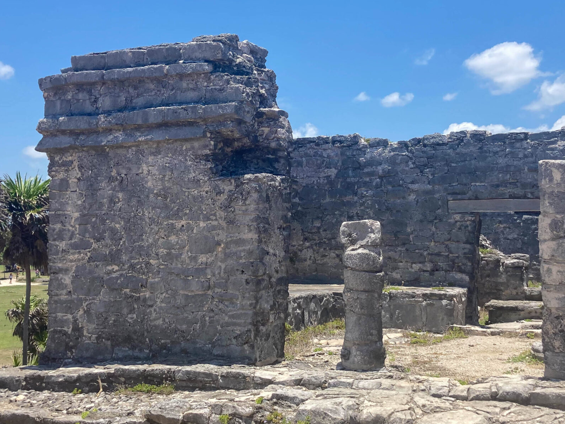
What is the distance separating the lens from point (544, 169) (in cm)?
678

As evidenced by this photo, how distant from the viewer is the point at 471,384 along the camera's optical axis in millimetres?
6032

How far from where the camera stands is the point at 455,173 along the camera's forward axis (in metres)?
14.6

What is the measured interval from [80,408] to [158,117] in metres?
3.56

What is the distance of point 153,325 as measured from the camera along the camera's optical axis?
25.4 feet

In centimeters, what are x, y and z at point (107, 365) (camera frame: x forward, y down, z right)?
(767, 190, -215)

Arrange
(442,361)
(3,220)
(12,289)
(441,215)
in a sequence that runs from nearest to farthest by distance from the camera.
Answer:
(442,361) → (441,215) → (3,220) → (12,289)

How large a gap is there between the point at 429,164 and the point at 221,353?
358 inches

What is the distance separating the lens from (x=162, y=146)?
26.0 ft

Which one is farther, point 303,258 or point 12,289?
point 12,289

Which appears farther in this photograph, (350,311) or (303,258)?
(303,258)

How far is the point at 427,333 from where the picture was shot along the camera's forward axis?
11.8 m

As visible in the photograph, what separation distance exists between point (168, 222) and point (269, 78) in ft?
8.61

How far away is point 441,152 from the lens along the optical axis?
14.8 meters

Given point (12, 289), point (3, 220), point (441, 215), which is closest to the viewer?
point (441, 215)

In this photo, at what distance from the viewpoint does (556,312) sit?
21.1 feet

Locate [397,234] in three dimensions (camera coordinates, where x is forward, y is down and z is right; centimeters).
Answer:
(1472, 55, 282)

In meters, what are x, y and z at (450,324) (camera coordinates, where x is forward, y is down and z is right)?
(11.92, 2.24, 3.35)

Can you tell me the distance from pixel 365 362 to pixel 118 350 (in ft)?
10.3

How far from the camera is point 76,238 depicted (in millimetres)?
8199

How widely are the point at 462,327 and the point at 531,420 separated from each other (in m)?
6.96

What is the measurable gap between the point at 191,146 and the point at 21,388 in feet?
11.9
